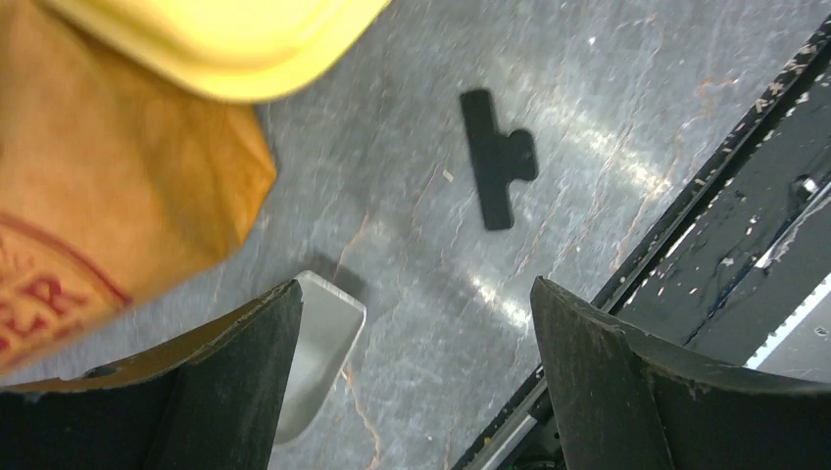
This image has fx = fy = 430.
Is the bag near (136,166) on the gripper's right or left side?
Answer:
Left
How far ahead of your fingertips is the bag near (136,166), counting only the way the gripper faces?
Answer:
5.5 cm
